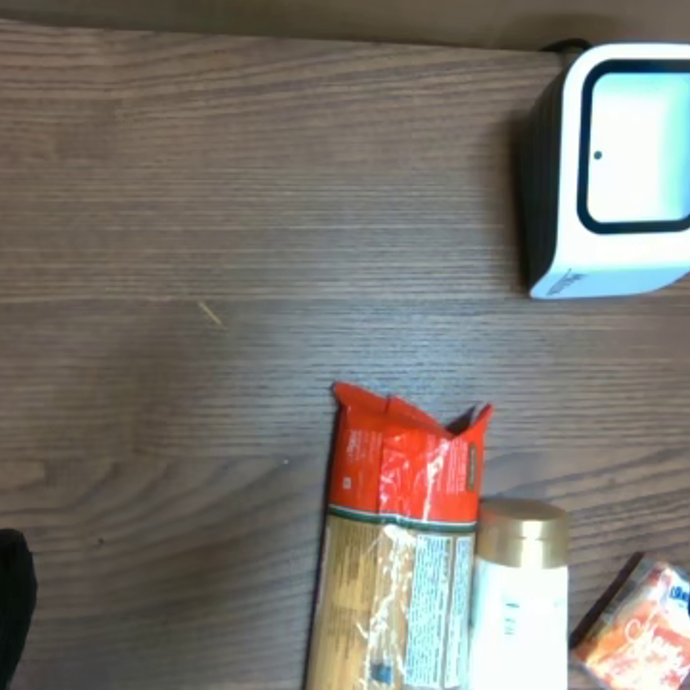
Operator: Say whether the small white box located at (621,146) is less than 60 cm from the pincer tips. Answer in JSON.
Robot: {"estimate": true}
